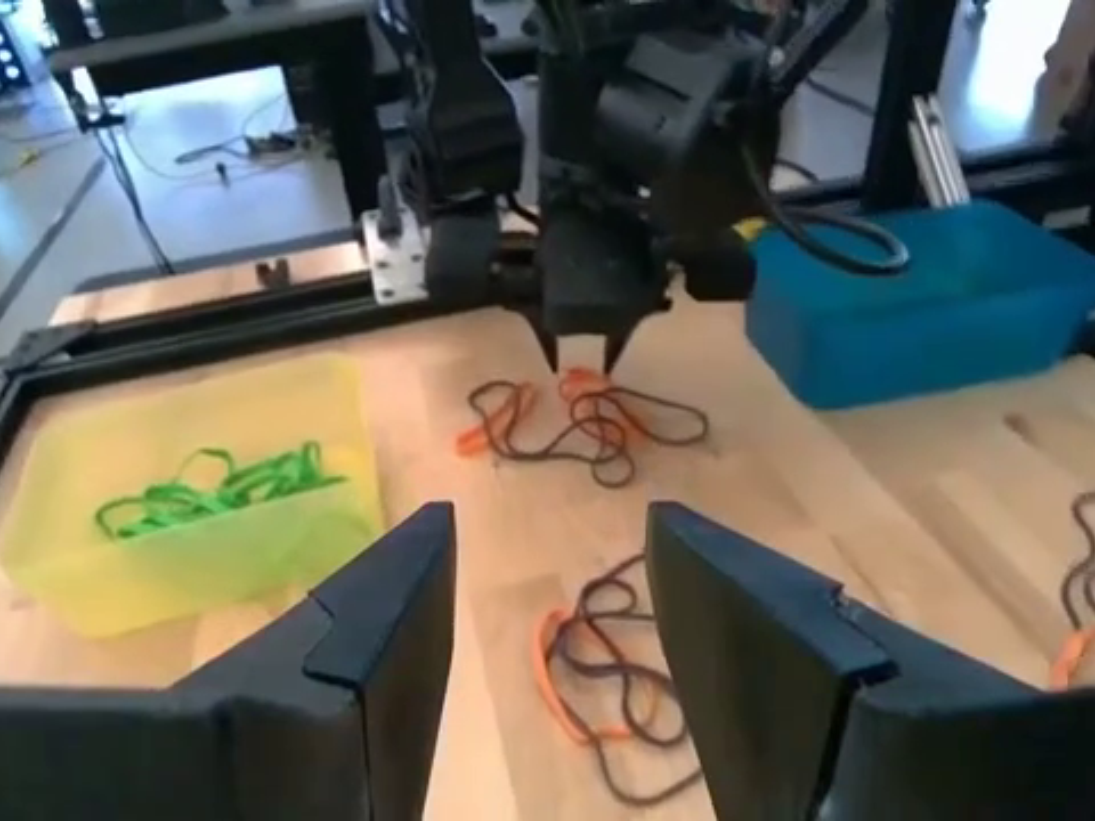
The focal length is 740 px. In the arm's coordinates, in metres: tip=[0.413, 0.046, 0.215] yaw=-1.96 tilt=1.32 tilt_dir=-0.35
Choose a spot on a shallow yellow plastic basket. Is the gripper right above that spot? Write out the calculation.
Shallow yellow plastic basket: pixel (96, 582)
Where the gripper would land: below the image
Offset right in the image ≈ -0.224 m
Offset up in the image ≈ 0.167 m
Image right, in the arm's axes = (cos(yaw), sin(yaw)) = (cos(-1.96), sin(-1.96)) = (-0.379, -0.925)
Image up, in the arm's axes = (-sin(yaw), cos(yaw)) = (0.925, -0.379)
Move = offset right × image right + offset up × image up = -0.224 × (-0.379, -0.925) + 0.167 × (0.925, -0.379) = (0.239, 0.144) m
Target = tip + move = (0.413, 0.046) + (0.239, 0.144) = (0.652, 0.190) m
Distance to move = √(0.239² + 0.144²) = 0.279 m
Lined up (within 0.02 m)? 0.279 ≥ 0.02, so no
